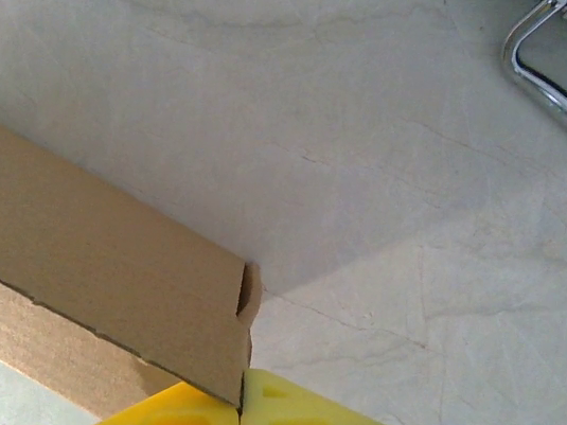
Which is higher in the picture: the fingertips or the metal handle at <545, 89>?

The metal handle at <545, 89> is higher in the picture.

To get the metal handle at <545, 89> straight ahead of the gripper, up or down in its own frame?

Go up.

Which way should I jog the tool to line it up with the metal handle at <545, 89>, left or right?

Should be right.

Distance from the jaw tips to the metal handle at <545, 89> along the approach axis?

6.2in along the approach axis.

